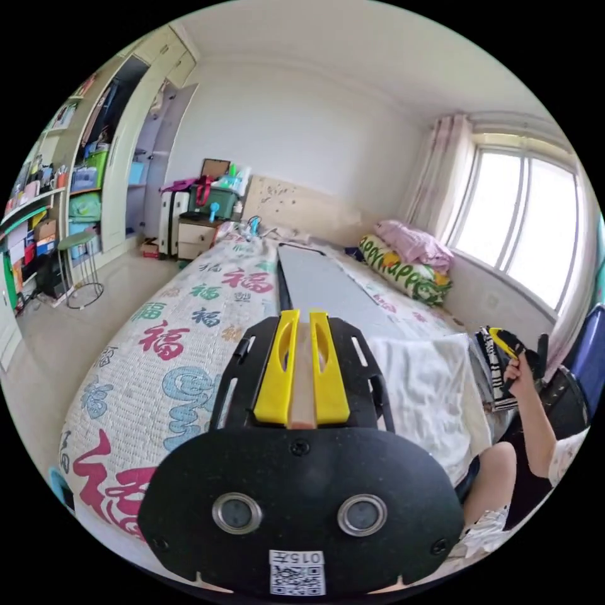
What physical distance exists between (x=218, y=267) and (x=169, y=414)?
78.6 centimetres

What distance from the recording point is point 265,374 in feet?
0.255

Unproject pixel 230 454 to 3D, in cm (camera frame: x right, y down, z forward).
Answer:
(-2.4, 4.6, 4.2)

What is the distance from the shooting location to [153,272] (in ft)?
5.153

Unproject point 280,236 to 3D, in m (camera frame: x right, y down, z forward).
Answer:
(-0.275, -0.826, 1.908)

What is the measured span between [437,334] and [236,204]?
2.497 m

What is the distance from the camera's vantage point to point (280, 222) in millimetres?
2255

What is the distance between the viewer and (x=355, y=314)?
800 mm

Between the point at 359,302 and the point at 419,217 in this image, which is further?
the point at 419,217

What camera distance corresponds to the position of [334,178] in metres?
2.111

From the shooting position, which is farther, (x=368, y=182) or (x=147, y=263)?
(x=368, y=182)

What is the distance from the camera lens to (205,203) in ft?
5.635

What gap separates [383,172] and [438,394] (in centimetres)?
300.6

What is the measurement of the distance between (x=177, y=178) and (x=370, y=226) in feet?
9.773

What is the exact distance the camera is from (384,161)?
200.5cm

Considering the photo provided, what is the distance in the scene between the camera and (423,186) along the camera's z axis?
188.7cm

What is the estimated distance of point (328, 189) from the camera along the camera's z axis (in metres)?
2.185

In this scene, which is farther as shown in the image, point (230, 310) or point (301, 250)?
point (301, 250)

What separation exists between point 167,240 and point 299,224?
5.918 feet

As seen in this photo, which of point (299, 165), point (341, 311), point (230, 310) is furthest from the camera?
point (299, 165)

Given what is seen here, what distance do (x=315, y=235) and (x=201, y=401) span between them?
2.488m

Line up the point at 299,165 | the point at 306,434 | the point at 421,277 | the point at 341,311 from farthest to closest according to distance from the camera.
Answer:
the point at 299,165
the point at 421,277
the point at 341,311
the point at 306,434

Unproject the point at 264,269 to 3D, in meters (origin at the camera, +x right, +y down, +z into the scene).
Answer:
(-0.235, -0.231, 1.014)
